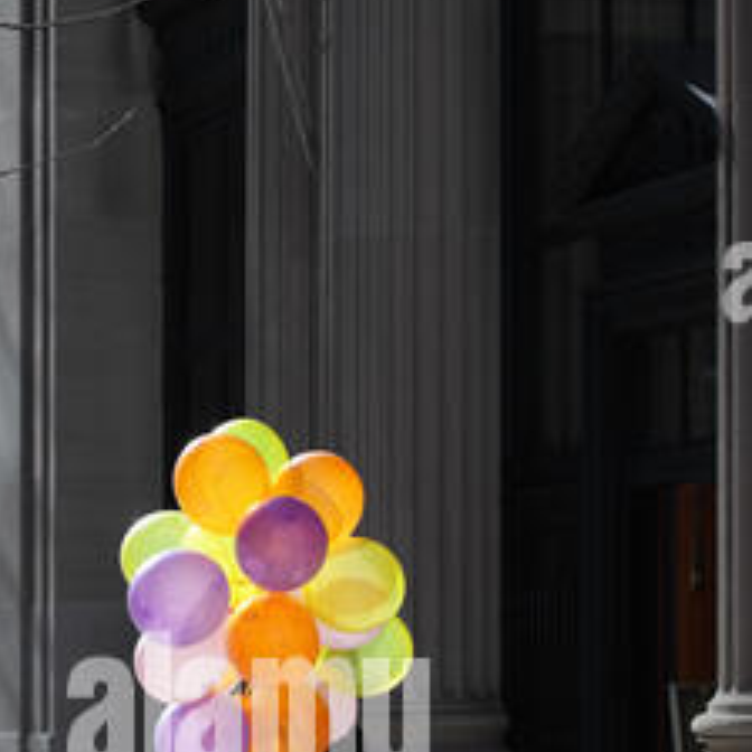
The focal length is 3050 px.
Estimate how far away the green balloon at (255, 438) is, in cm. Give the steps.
Edges: (226, 421), (283, 469)
Real span ~ 25.5 cm
Span in the image = sqrt((283 - 226)**2 + (469 - 421)**2) = 75 px
Depth = focal length * real span / span in the image = 3050 * 25.5 / 75 = 1037.0 cm
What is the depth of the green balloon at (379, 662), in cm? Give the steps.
Edges: (354, 683), (413, 640)
Real span ~ 24.7 cm
Span in the image = sqrt((413 - 354)**2 + (683 - 640)**2) = 73 px
Depth = focal length * real span / span in the image = 3050 * 24.7 / 73 = 1032.0 cm
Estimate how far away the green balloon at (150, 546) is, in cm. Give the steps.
Edges: (120, 569), (187, 518)
Real span ~ 29.0 cm
Span in the image = sqrt((187 - 120)**2 + (569 - 518)**2) = 84 px
Depth = focal length * real span / span in the image = 3050 * 29.0 / 84 = 1053.0 cm
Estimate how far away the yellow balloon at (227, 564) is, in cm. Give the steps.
Edges: (192, 524), (250, 599)
Real span ~ 31.8 cm
Span in the image = sqrt((250 - 192)**2 + (599 - 524)**2) = 95 px
Depth = focal length * real span / span in the image = 3050 * 31.8 / 95 = 1020.9 cm
